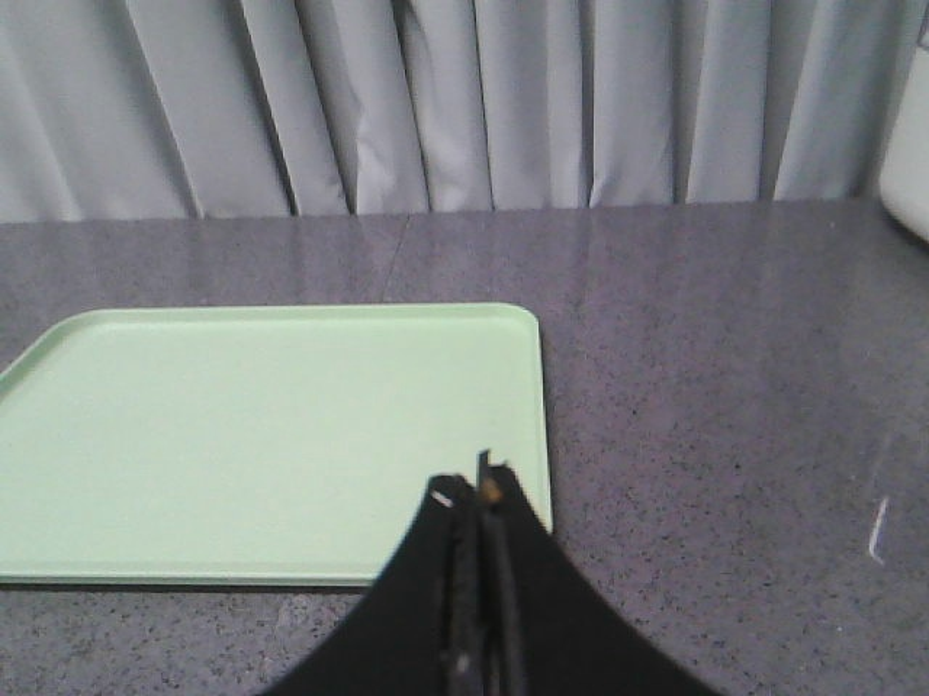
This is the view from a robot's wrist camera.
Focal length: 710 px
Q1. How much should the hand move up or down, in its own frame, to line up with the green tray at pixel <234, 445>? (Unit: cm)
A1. 15 down

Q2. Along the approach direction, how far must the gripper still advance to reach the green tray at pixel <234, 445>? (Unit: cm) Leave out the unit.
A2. 28

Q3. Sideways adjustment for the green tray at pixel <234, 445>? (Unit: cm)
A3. 14 to the left

